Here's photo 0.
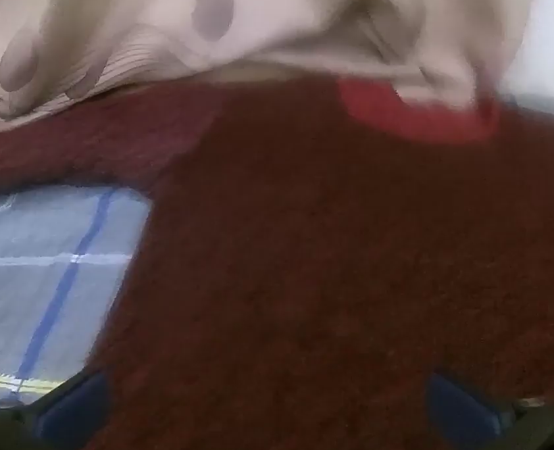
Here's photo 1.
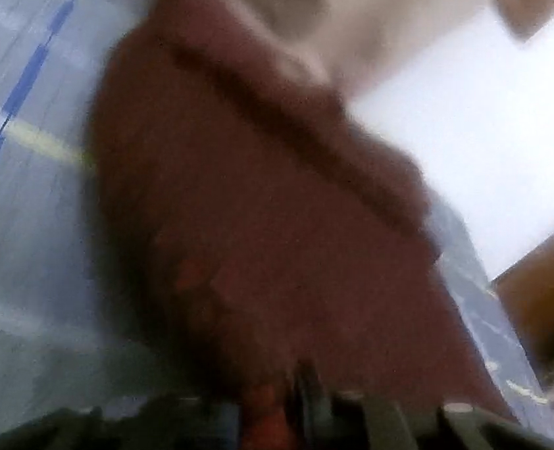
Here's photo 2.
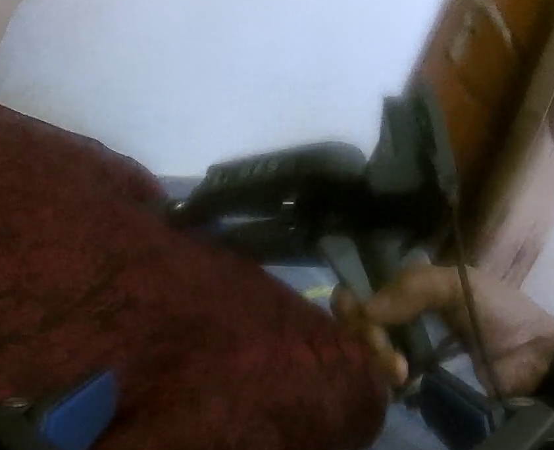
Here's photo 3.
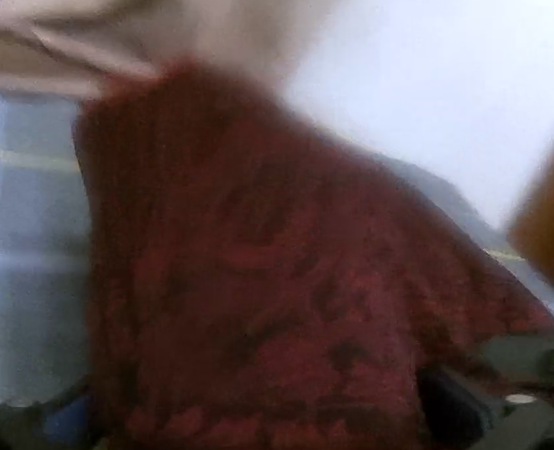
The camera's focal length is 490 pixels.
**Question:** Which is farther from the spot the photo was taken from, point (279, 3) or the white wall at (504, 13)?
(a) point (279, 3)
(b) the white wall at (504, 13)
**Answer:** (b) the white wall at (504, 13)

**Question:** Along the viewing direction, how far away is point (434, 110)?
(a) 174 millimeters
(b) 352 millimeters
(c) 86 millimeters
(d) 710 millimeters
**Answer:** (d) 710 millimeters

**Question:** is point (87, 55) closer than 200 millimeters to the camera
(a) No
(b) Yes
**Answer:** (a) No

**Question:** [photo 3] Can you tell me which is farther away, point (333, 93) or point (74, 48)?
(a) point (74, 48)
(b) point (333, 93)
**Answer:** (b) point (333, 93)

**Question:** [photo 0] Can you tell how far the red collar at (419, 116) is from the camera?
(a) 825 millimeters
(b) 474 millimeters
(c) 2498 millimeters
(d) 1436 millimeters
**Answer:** (b) 474 millimeters

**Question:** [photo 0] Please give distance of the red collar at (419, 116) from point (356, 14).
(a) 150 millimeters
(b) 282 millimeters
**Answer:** (a) 150 millimeters

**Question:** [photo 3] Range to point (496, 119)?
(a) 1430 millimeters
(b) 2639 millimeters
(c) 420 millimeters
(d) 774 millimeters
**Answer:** (d) 774 millimeters

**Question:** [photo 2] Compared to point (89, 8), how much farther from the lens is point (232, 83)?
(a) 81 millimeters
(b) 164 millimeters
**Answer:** (b) 164 millimeters

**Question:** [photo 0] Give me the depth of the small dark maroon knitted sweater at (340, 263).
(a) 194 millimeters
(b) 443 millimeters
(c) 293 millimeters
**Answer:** (c) 293 millimeters

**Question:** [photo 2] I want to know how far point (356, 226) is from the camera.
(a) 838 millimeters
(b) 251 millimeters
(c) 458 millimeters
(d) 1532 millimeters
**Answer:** (b) 251 millimeters

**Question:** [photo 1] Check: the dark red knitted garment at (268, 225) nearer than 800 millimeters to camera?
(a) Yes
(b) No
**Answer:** (a) Yes

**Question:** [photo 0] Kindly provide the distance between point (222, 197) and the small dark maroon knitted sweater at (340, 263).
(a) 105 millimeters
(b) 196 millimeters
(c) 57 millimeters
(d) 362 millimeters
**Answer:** (a) 105 millimeters

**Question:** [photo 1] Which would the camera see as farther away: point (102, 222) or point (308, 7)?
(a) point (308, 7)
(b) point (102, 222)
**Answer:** (a) point (308, 7)

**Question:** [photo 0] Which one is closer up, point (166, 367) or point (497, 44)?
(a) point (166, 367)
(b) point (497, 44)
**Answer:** (a) point (166, 367)

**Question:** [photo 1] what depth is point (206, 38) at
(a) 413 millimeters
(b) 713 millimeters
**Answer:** (a) 413 millimeters

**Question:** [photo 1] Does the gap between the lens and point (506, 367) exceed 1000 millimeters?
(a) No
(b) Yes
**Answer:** (a) No

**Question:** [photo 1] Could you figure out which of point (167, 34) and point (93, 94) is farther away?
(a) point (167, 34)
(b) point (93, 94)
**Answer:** (a) point (167, 34)

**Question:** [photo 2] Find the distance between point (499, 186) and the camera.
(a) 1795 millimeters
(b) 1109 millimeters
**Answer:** (b) 1109 millimeters

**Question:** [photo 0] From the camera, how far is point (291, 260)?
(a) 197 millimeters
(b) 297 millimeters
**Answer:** (b) 297 millimeters

